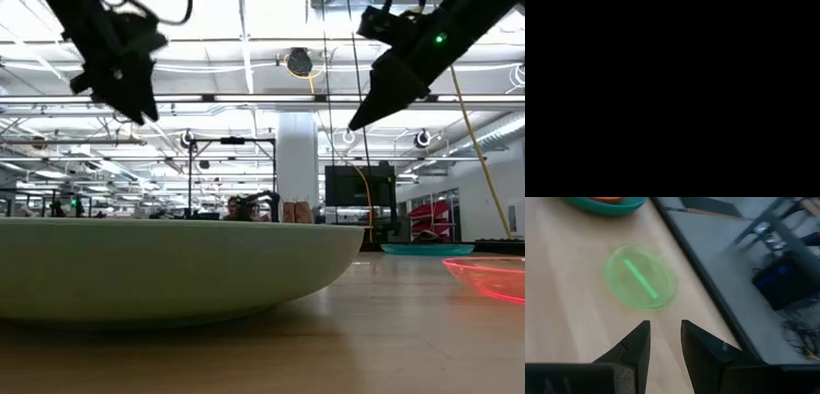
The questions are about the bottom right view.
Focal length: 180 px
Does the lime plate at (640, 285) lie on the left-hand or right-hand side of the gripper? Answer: left
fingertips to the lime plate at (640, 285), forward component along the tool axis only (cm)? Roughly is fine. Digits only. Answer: 23
